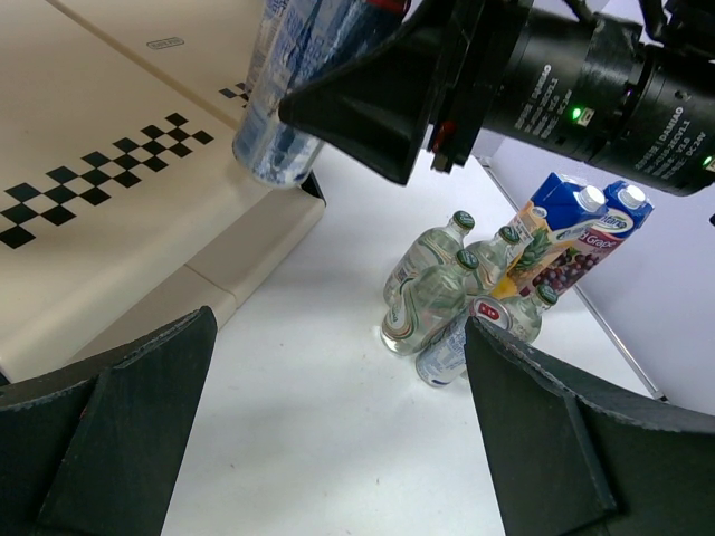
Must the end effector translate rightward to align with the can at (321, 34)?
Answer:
no
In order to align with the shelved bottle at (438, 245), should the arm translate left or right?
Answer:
right
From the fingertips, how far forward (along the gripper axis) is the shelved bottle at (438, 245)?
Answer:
0.282 m
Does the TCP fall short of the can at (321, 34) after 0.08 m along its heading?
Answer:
yes
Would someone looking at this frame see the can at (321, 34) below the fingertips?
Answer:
no
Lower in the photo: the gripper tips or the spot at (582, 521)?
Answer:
the spot at (582, 521)
